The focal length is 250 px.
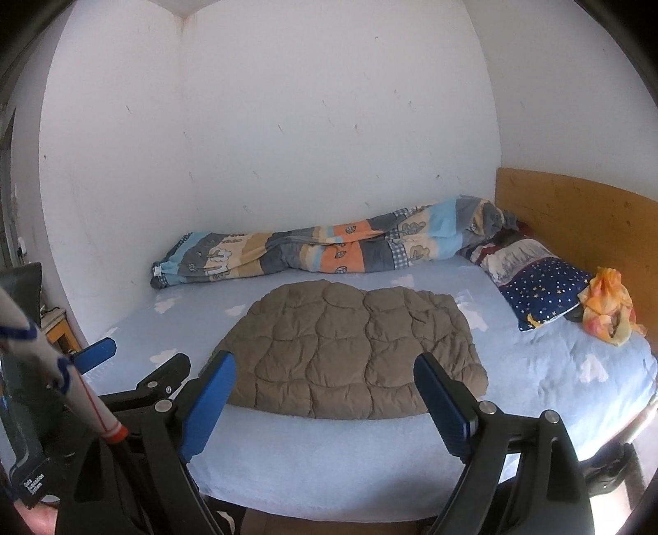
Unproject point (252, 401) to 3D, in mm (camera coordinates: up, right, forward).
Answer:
(-211, -129, 409)

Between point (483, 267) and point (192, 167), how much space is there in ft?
5.71

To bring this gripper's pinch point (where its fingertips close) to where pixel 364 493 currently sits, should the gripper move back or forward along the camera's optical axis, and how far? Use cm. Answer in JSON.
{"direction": "forward", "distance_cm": 14.4}

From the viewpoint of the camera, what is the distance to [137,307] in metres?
0.99

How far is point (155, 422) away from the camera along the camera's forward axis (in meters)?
0.07

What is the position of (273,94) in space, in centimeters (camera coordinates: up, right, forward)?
(110.8, -29.9, 115.8)

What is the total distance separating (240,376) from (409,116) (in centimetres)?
146.8

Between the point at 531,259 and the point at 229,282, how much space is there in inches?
48.80

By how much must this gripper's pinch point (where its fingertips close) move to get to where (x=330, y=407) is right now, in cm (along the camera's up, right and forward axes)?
(-16.1, 0.8, 24.3)

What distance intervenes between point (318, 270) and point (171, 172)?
1.11 m

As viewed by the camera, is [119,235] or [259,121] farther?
[259,121]

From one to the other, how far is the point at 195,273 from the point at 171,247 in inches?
14.99

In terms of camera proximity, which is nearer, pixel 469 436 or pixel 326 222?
pixel 469 436

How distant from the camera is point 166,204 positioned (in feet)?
3.96

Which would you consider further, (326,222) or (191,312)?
(326,222)

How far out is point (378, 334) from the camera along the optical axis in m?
0.46

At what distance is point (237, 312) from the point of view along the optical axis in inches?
32.17

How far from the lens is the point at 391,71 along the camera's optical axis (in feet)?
3.36

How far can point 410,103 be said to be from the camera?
3.624ft

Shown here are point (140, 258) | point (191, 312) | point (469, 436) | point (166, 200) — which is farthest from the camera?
point (166, 200)

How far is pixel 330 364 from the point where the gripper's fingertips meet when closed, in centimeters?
29.6

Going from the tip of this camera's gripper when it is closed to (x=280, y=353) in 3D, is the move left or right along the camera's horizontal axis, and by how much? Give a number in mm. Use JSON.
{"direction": "left", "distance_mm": 81}

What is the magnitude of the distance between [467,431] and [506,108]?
1.70 meters

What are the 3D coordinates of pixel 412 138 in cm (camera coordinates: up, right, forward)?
(82.2, 49.8, 119.7)

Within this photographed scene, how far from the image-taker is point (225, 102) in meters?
1.19

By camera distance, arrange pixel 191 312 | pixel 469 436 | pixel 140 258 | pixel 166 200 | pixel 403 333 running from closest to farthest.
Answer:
pixel 469 436
pixel 403 333
pixel 191 312
pixel 140 258
pixel 166 200

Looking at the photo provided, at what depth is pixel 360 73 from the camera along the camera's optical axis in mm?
1056
